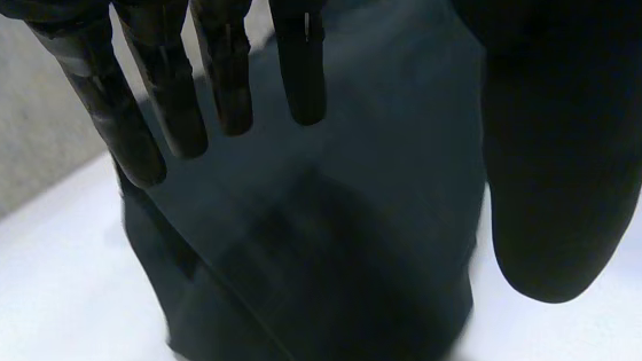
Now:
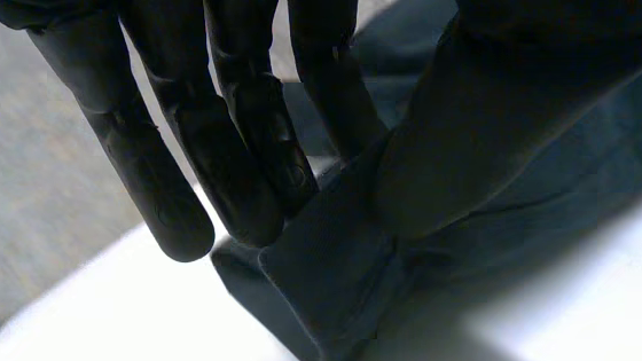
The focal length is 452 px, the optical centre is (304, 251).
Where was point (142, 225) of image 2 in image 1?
[24, 208]
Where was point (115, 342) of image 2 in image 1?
out of view
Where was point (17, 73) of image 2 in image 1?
out of view
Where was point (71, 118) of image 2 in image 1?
out of view
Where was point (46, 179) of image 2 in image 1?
out of view
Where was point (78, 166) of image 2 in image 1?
out of view
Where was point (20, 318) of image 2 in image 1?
out of view
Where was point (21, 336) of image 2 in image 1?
out of view
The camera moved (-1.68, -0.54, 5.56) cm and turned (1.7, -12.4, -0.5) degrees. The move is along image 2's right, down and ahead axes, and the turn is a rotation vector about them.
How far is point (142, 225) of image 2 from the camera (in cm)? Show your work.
In image 1: (24, 208)
Lens distortion: small
Without the rotation = (24, 208) rotated by (-1.7, 12.4, 0.5) degrees = (146, 223)
Shift in x = 146 - 142 = 4 px, too small to triangulate
Depth ≈ 67.4 cm
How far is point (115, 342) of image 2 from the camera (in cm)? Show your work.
In image 1: out of view, so can't triangulate
Depth ≈ 36.8 cm
